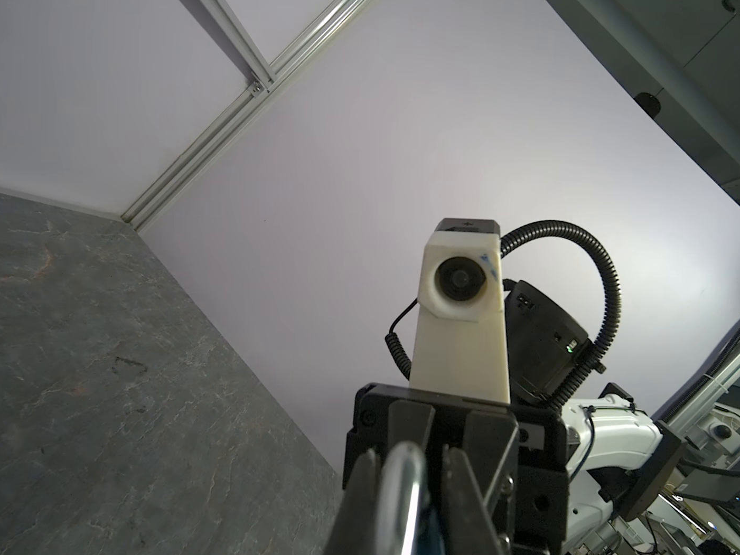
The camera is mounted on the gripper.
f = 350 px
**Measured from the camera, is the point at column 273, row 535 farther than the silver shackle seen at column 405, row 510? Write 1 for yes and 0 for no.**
1

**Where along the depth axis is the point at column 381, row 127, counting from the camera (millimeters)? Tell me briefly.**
752 mm.

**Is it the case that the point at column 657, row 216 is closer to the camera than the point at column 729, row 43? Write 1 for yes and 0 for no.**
1

